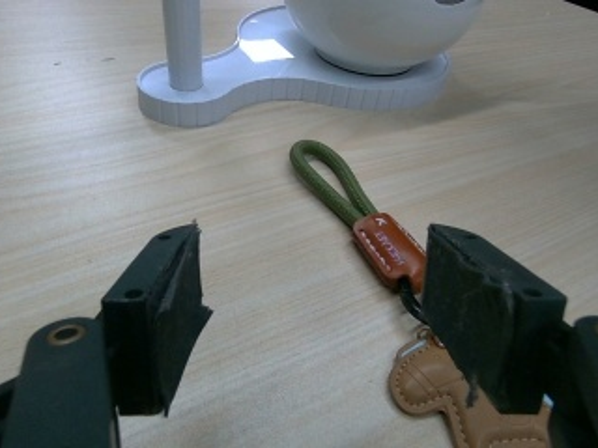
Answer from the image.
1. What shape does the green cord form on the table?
The green cord forms an elongated loop.
2. the spot at x=167, y=68 further than 40 centimetres from cam
no
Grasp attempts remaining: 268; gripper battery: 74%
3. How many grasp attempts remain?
268 grasp attempts
4. Taking 20 centimetres as the threshold, is the keychain near x=385, y=247 beyond it from the camera?
no
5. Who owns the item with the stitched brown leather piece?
The owner of that item cannot be determined from the photo.
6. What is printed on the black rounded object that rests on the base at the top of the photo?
The rounded object resting on the base is white rather than black.
7. Give the depth of the spot at x=346, y=333 relative to the camera. Round it. Use a full sentence.
The spot at x=346, y=333 appears at a camera distance of 15 centimetres.
